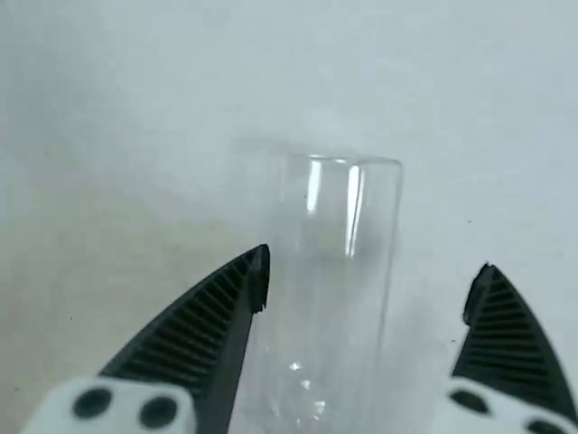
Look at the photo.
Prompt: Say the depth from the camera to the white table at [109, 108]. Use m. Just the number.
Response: 0.146

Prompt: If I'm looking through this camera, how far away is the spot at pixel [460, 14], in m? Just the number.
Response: 0.137

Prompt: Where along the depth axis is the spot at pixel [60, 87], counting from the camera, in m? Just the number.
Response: 0.146

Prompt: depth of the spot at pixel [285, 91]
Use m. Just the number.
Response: 0.142

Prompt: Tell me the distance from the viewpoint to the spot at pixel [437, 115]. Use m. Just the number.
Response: 0.141

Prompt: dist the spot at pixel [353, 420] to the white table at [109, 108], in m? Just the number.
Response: 0.149

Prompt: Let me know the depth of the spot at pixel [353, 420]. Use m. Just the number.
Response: 0.161

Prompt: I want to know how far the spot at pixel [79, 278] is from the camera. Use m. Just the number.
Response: 0.157

